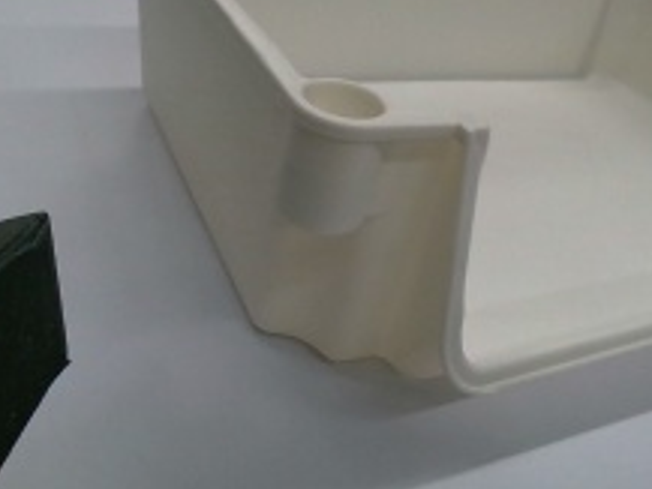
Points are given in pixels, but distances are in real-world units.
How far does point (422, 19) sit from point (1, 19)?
0.695 feet

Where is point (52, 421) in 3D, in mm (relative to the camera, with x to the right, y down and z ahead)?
(-66, 43, 156)

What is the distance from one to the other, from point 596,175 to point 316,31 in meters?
0.143

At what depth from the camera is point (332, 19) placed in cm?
30.0

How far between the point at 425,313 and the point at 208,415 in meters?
0.060

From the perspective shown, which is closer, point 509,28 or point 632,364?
point 632,364

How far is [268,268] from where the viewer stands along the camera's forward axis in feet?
0.549

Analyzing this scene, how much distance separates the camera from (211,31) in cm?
16.0

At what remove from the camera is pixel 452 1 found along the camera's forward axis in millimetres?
321

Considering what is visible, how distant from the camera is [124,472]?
0.487ft

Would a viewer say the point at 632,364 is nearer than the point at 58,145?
Yes

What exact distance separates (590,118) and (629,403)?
7.69 inches

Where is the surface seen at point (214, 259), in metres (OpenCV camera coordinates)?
(-0.036, 0.005, 0.210)

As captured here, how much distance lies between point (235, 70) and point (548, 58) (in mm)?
269

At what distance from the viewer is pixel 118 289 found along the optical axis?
0.631ft

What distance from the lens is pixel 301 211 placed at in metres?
0.137

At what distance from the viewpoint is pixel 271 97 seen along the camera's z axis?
0.126 meters

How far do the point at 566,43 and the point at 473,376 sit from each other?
27.5 centimetres

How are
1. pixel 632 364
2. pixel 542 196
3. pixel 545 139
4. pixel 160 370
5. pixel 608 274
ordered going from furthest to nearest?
pixel 545 139 → pixel 542 196 → pixel 608 274 → pixel 632 364 → pixel 160 370

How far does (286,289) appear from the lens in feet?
0.564

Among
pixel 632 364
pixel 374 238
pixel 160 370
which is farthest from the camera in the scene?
pixel 632 364

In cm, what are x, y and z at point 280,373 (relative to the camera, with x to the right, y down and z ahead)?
(-1.2, 3.5, 17.9)
